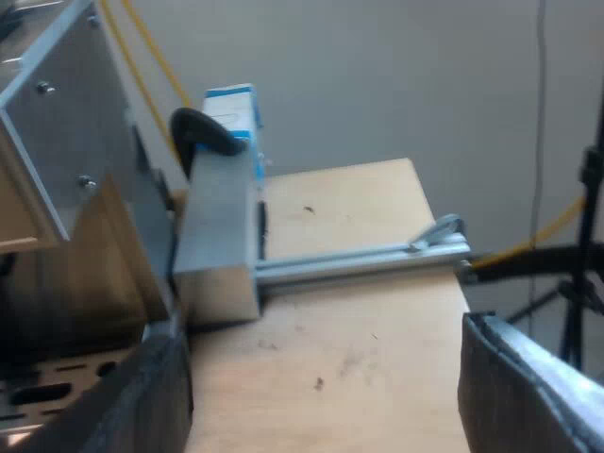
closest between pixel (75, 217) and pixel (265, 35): pixel (75, 217)
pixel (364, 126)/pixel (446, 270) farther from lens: pixel (364, 126)
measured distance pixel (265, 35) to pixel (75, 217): 36.6 inches
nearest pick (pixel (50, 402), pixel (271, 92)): pixel (50, 402)
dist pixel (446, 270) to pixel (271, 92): 31.2 inches
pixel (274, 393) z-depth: 21.5 inches
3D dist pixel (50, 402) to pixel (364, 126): 40.0 inches
